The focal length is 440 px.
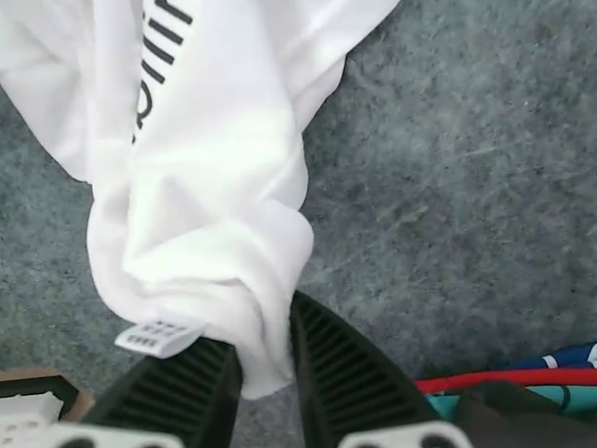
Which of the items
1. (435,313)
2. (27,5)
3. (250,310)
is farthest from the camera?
(435,313)

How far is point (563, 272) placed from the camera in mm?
225

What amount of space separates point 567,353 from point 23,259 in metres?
0.273

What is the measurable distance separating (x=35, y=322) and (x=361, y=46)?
197 millimetres

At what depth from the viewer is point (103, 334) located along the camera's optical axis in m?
0.220

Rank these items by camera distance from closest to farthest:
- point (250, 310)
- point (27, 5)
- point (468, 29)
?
point (250, 310), point (27, 5), point (468, 29)

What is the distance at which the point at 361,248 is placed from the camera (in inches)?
8.35

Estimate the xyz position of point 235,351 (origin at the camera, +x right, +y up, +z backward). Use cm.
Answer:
(-1.5, -3.1, -10.8)

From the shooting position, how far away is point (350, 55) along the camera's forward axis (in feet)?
0.591

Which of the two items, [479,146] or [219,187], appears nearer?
[219,187]

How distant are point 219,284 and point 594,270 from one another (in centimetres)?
20.2

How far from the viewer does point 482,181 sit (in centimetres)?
20.4

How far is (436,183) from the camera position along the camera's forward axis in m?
0.203

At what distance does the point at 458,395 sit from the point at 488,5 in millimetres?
163

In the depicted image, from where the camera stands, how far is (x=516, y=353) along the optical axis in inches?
9.43

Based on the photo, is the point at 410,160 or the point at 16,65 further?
the point at 410,160

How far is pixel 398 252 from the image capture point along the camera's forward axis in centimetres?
21.4

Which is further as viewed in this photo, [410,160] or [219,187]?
[410,160]

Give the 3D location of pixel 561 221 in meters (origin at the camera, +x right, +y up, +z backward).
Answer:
(0.125, 0.001, -0.215)

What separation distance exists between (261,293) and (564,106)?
0.163 meters

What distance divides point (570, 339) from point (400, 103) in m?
0.159

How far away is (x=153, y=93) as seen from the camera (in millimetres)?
131

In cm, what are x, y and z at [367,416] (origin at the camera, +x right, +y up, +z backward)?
(1.3, -3.5, -8.3)
